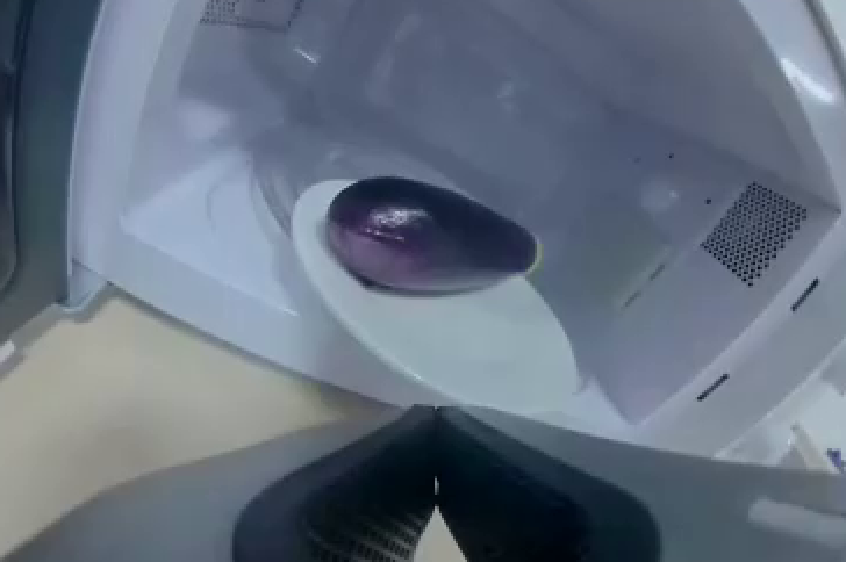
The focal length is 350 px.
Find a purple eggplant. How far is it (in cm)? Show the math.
Position in the image: (428, 231)
Endpoints: (417, 294), (443, 188)
Size in the image = sqrt((443 - 417)^2 + (294 - 188)^2) = 109 px
Real size ≈ 4.6 cm
Depth = focal length * real size / size in the image = 350 * 4.6 / 109 = 14.8 cm
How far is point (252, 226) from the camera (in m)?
0.14
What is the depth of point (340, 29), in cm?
29.3
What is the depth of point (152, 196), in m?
0.11
